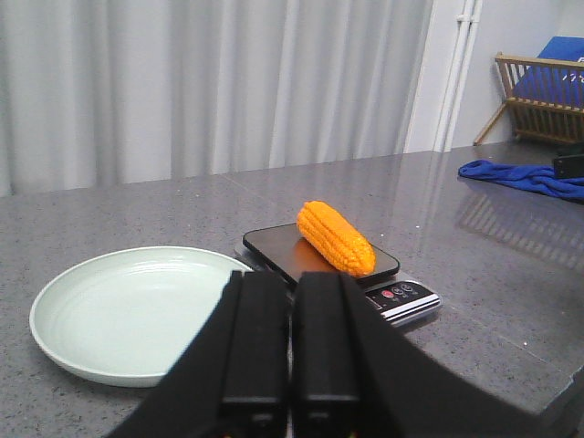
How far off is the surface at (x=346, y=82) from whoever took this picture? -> The surface at (x=346, y=82) has a depth from the camera of 38.2 inches.
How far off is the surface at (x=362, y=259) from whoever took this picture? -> The surface at (x=362, y=259) has a depth from the camera of 17.0 inches.
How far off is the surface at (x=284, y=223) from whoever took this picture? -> The surface at (x=284, y=223) has a depth from the camera of 25.6 inches.
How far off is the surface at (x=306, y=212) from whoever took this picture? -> The surface at (x=306, y=212) has a depth from the camera of 20.6 inches.
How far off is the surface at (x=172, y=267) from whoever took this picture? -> The surface at (x=172, y=267) has a depth from the camera of 18.8 inches.
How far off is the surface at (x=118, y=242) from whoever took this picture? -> The surface at (x=118, y=242) has a depth from the camera of 21.6 inches.
